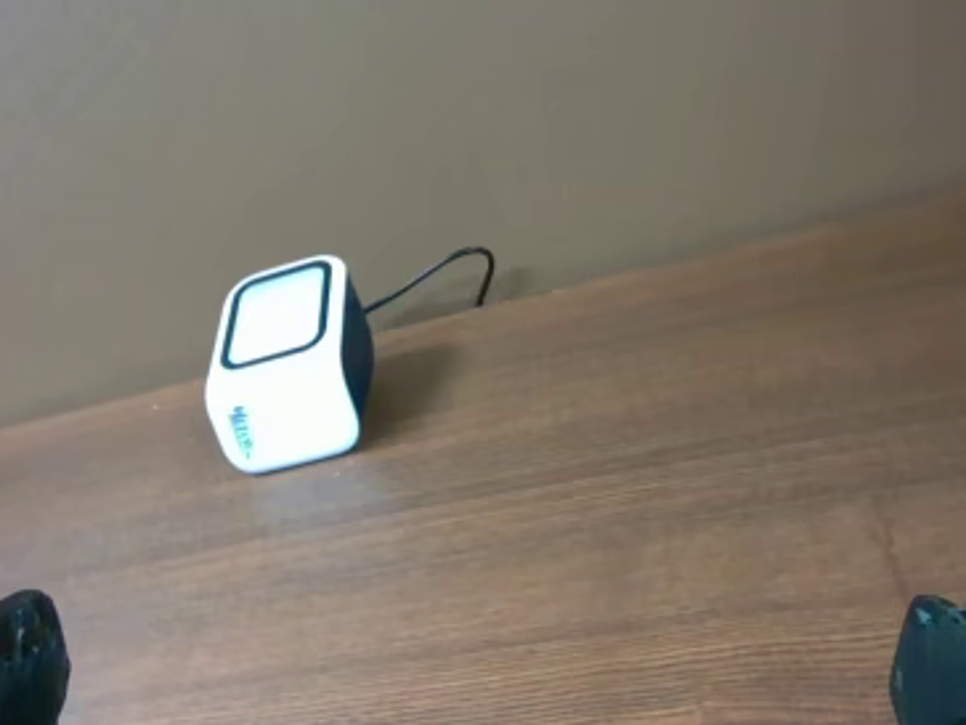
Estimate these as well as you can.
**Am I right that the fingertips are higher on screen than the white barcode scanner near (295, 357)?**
No.

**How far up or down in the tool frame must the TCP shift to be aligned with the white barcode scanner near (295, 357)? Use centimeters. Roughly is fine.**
Down by 16 centimeters.

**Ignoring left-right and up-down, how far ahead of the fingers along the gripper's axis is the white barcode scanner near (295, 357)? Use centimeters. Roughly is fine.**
Approx. 38 centimeters.

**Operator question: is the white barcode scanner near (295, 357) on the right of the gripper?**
No.

